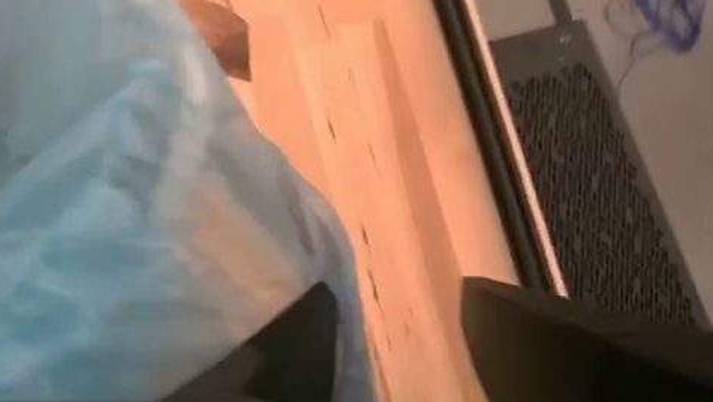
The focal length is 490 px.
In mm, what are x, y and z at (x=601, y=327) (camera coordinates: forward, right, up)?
(67, 34, -18)

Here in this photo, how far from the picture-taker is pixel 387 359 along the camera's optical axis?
374 millimetres

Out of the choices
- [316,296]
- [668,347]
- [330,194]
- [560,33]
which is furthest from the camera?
[560,33]

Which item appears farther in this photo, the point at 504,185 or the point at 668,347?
the point at 504,185

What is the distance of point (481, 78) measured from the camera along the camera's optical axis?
0.428 meters

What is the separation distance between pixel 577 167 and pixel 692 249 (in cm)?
111.1

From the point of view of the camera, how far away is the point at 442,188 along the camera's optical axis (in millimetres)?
416

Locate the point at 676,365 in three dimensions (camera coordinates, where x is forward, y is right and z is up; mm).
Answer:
(53, 35, -18)

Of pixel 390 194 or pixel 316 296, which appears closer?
pixel 316 296

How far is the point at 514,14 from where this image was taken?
4.869ft

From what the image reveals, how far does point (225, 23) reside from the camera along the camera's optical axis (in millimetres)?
388

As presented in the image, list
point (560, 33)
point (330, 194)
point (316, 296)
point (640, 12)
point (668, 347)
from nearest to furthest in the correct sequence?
point (668, 347), point (316, 296), point (330, 194), point (560, 33), point (640, 12)

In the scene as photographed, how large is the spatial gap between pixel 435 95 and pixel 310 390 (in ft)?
1.254

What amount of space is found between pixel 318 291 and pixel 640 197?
30.36 inches

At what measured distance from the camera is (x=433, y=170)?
416 mm

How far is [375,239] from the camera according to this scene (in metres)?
0.389

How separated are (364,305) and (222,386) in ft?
1.053

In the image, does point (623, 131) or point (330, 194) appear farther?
point (623, 131)

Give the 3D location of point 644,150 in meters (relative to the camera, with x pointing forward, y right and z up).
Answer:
(1.532, 0.911, 0.158)

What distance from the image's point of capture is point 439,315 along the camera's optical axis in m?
0.393

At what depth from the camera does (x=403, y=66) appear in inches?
16.84

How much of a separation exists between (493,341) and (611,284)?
0.697 meters

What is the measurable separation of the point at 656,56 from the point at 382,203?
1.646 m
